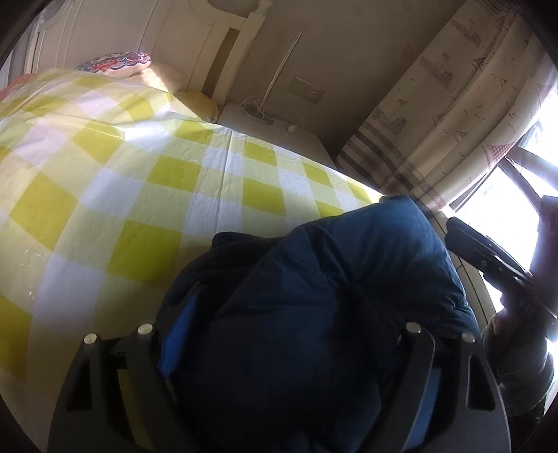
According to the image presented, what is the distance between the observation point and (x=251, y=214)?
0.237 m

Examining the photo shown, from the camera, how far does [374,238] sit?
0.133m

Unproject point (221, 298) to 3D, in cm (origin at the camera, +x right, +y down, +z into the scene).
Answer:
(-3.0, 3.6, 10.6)

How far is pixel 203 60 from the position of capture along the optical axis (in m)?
0.687

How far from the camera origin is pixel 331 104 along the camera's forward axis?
3.140 ft

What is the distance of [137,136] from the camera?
0.709 ft

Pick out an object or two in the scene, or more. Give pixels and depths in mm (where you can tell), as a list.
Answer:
- yellow-and-white checked cover [139, 181]: 187 mm
- printed curtain [436, 124]: 584 mm
- bright window [517, 194]

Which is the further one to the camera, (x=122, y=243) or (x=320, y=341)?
(x=122, y=243)

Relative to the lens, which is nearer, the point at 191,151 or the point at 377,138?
the point at 191,151

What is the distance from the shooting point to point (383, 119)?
758 mm

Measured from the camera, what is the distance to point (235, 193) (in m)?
0.247

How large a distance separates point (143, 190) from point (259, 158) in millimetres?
194

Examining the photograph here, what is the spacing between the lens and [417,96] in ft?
2.096

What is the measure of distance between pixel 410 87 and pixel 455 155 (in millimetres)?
430

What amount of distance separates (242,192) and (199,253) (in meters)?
0.106

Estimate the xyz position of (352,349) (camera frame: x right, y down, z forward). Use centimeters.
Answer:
(3.6, 5.8, 8.8)

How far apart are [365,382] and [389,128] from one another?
3.137ft

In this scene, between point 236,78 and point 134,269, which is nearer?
point 134,269
